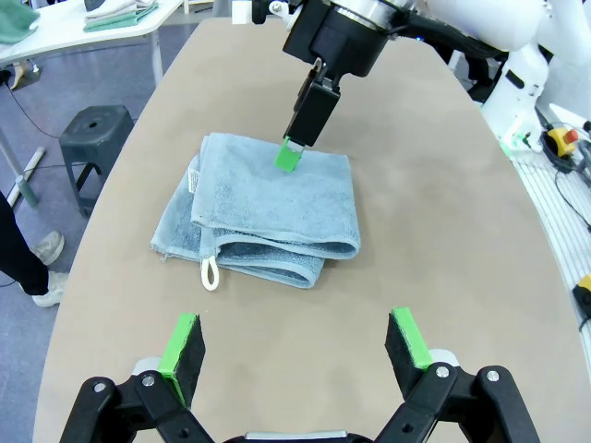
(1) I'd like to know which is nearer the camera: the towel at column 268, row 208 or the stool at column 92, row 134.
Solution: towel
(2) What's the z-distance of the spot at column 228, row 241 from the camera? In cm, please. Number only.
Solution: 30.4
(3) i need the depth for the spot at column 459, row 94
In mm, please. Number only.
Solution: 597
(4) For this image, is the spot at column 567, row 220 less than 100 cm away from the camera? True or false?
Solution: True
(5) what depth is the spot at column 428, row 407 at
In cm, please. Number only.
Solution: 7.7
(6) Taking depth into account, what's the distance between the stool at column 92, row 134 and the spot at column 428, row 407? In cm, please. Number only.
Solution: 137.0
